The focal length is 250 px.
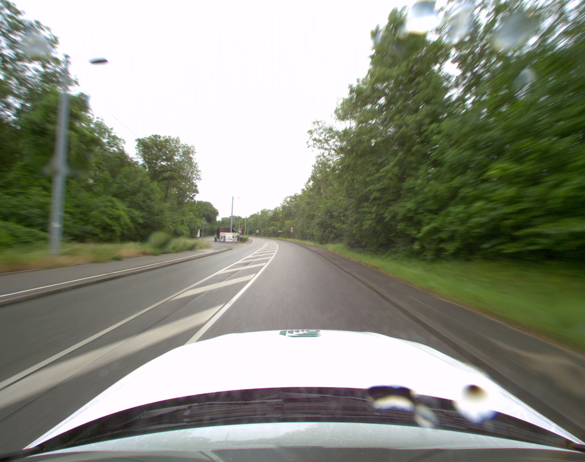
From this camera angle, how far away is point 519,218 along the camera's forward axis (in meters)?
7.18

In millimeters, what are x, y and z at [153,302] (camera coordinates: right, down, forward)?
(-3250, 1653, 5884)

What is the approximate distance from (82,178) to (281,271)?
1771cm

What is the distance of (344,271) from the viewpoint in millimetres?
10590

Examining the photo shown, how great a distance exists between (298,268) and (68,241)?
37.8 feet

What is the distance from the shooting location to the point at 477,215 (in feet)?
27.8

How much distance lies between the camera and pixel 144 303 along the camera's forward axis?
5.94 metres

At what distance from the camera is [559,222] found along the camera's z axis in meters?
5.87

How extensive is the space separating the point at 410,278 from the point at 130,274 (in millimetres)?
10438

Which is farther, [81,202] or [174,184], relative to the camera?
[174,184]

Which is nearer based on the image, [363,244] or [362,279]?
[362,279]

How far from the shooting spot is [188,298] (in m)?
6.28

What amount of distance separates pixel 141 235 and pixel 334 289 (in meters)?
21.9

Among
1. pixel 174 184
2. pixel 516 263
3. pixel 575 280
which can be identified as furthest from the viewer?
pixel 174 184

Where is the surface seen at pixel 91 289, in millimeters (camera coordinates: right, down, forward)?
(-5974, 1723, 7502)

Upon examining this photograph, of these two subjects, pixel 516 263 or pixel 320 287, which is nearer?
pixel 320 287

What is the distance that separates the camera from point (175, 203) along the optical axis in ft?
179

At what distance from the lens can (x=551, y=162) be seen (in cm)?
695

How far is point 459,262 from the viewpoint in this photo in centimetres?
989

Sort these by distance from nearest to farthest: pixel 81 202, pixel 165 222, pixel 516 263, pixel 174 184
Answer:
pixel 516 263, pixel 81 202, pixel 165 222, pixel 174 184

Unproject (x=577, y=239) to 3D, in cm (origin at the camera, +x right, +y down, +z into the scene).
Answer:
(659, 19, 566)

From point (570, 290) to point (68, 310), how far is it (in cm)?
1104

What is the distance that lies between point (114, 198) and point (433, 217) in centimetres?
2372
